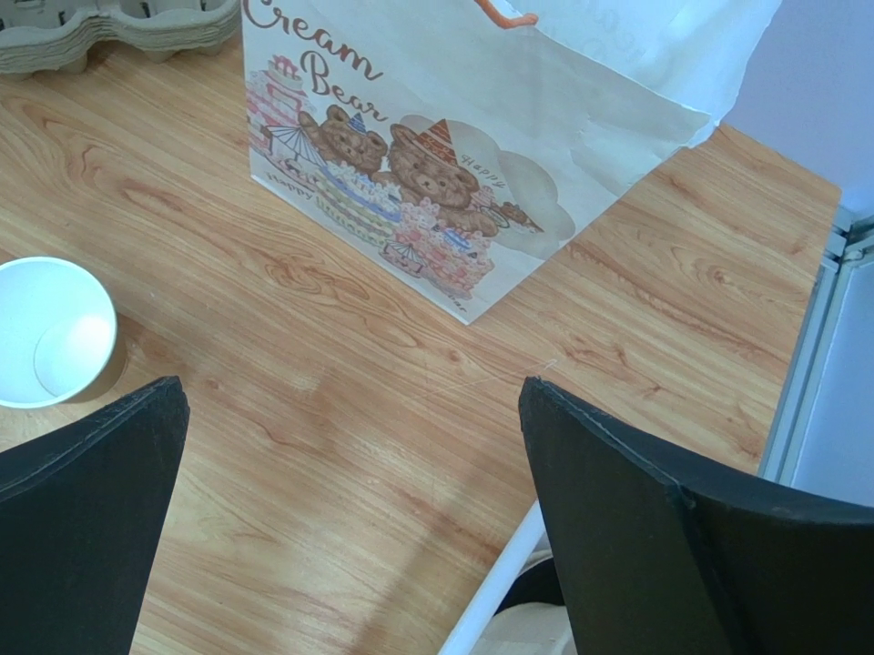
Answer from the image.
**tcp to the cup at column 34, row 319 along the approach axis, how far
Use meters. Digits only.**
0.157

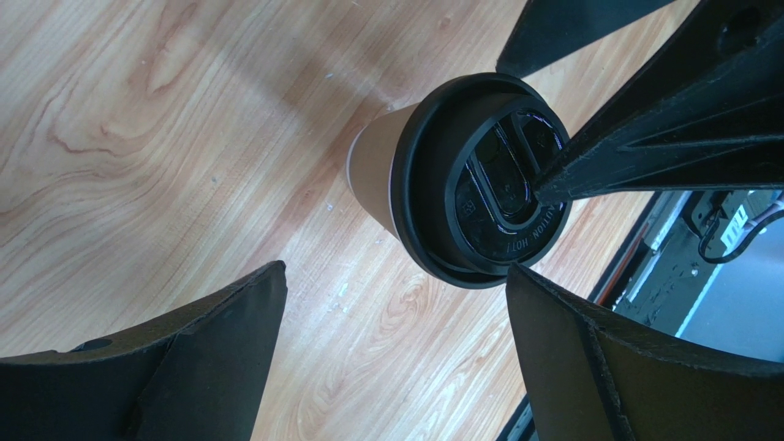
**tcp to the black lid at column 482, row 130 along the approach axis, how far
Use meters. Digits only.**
0.033

